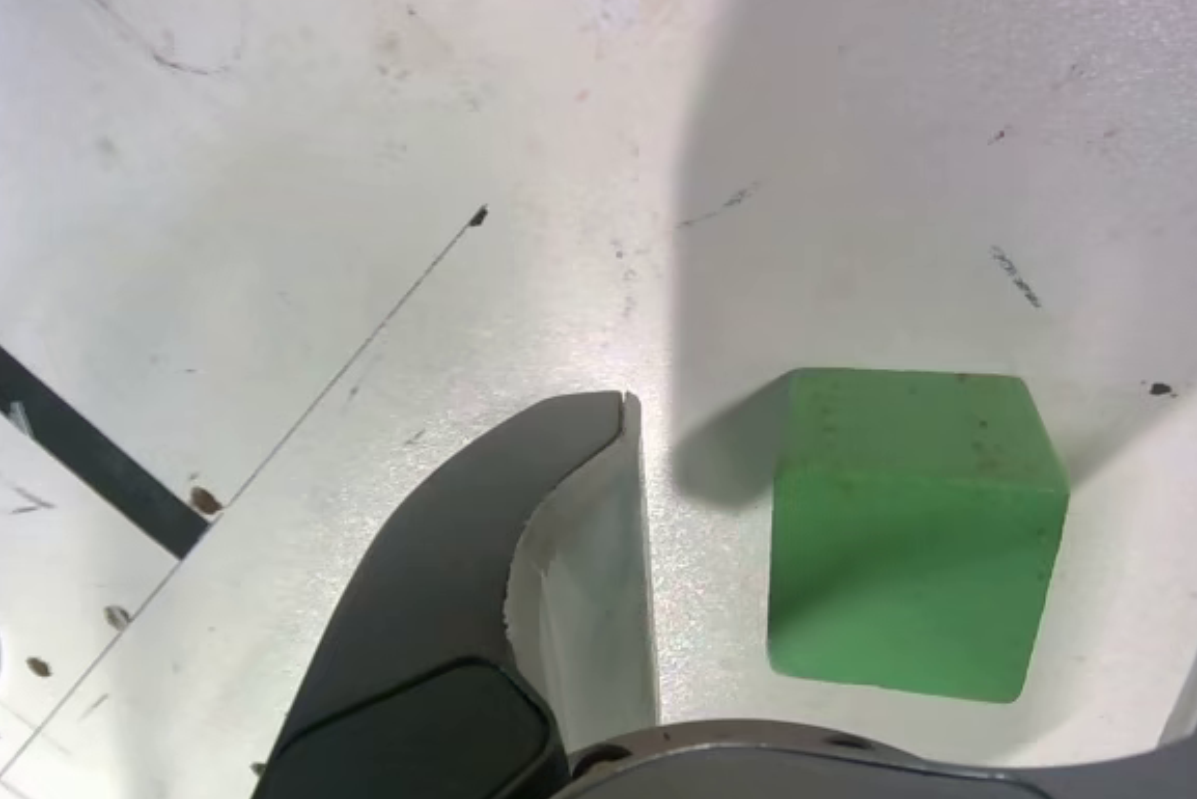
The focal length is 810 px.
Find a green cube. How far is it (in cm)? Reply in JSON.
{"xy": [913, 534], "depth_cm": 11.1}
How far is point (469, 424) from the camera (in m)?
0.174
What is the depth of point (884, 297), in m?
0.140
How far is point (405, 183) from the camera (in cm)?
15.1
